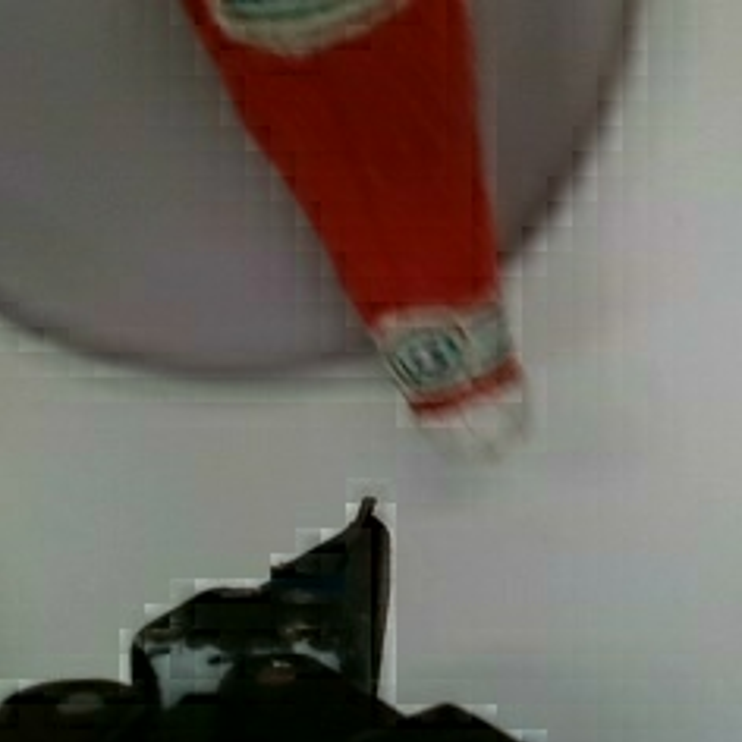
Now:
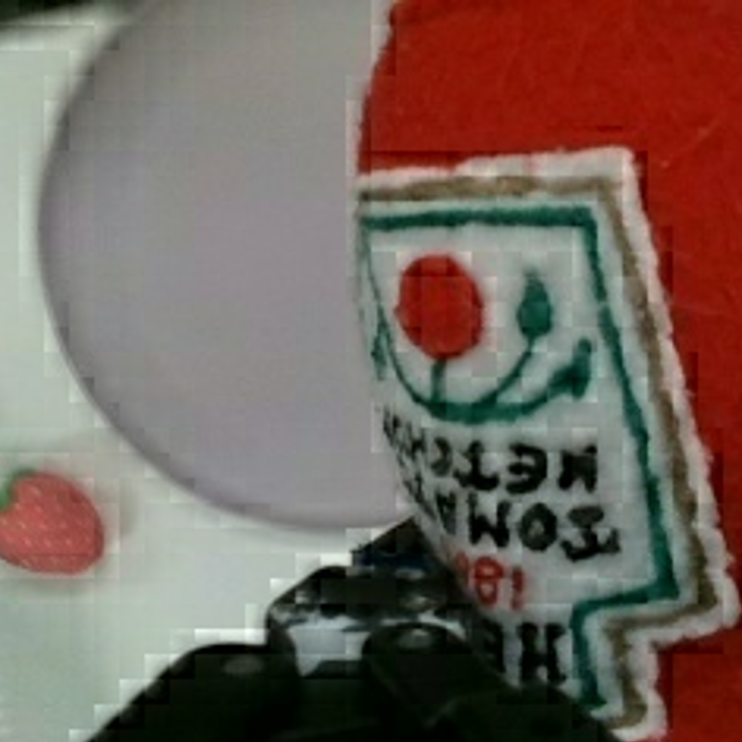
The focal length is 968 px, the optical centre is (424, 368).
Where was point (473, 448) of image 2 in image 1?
moved
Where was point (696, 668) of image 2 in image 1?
moved
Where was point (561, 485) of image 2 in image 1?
moved
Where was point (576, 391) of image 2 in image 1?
moved
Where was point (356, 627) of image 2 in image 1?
on the gripper
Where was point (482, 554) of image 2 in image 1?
moved
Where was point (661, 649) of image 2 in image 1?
moved
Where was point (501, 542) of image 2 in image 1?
moved
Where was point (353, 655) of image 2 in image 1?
on the gripper
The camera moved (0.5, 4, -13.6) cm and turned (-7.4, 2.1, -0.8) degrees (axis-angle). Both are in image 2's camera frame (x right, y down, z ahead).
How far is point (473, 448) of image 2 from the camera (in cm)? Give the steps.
Match in image 1: it moved, so can't triangulate
Depth by eye ≈ 11.3 cm
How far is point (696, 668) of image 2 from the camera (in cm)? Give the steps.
Match in image 1: it moved, so can't triangulate
Depth by eye ≈ 11.8 cm
